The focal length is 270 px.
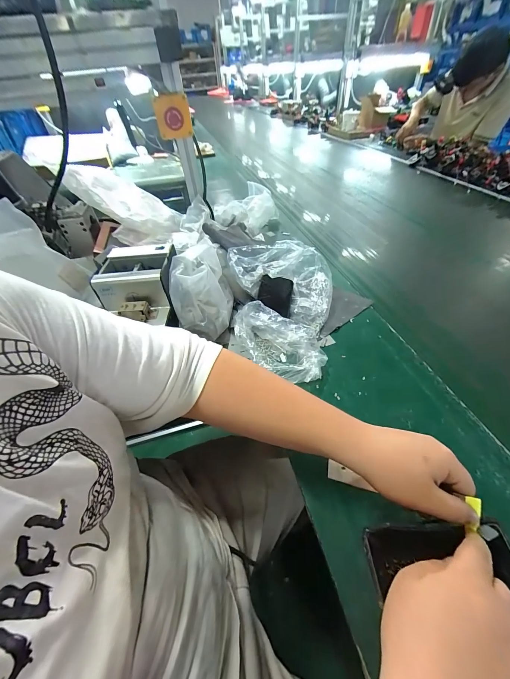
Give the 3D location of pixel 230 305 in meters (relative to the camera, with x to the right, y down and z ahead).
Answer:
(-0.054, -0.073, 0.580)

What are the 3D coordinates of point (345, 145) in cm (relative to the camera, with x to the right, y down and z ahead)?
(65.9, -141.6, 195.6)

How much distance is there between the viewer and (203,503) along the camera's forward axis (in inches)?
17.08

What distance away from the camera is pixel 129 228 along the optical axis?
2.024 ft

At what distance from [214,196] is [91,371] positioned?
1.267 meters

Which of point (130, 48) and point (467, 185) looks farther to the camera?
point (467, 185)

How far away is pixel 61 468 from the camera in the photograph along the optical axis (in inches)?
8.25

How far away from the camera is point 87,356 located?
250 millimetres

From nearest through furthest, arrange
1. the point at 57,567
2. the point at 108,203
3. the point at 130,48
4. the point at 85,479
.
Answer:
the point at 57,567 < the point at 85,479 < the point at 130,48 < the point at 108,203

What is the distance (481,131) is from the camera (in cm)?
146.4

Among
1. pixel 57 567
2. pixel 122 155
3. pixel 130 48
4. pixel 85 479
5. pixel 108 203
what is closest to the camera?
pixel 57 567

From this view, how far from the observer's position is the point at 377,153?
177.3 centimetres

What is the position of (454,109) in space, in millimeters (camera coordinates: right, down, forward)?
(1086, -1257, 1464)

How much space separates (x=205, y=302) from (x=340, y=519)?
407mm

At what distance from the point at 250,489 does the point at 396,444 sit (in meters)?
0.319

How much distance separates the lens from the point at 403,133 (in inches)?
61.20

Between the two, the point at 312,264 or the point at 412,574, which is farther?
the point at 312,264

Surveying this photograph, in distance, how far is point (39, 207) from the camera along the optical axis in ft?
1.844

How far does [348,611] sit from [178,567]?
7.20 inches

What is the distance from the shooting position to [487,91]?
1.361 metres

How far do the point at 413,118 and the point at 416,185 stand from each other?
2.029 feet

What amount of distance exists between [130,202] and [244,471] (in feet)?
2.085

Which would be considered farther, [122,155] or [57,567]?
[122,155]
